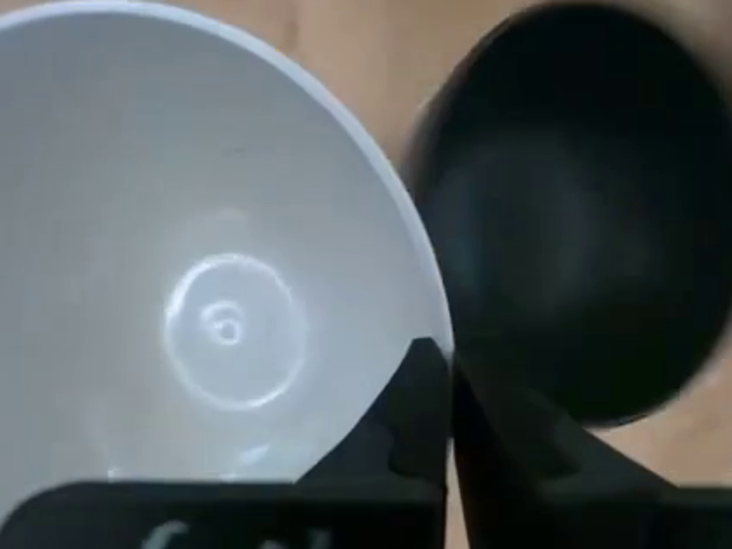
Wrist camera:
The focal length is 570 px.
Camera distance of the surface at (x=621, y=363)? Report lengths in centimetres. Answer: 24.4 cm
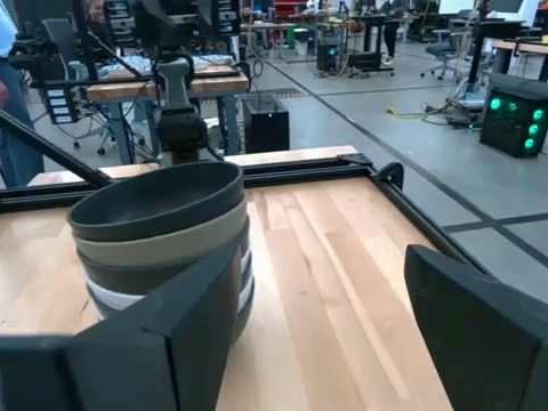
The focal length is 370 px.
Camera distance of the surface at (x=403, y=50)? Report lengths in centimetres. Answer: 617.7 cm
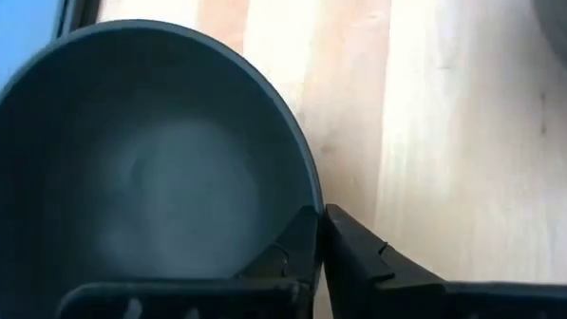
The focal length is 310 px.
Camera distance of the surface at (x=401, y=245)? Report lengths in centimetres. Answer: 15.5 cm
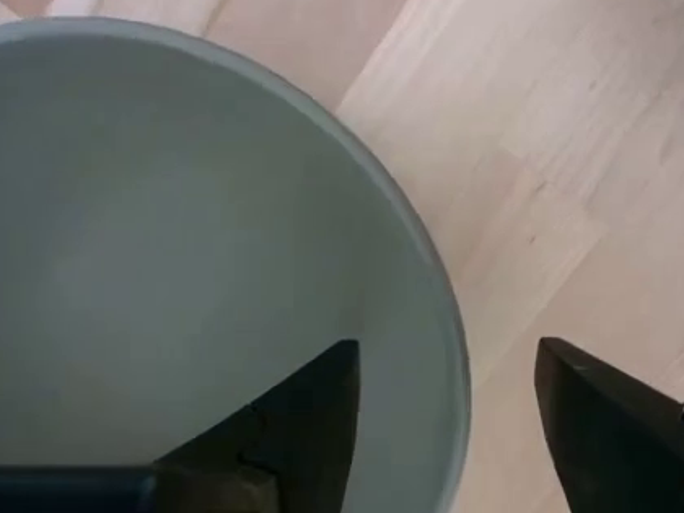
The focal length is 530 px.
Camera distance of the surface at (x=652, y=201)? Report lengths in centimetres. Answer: 15.8 cm
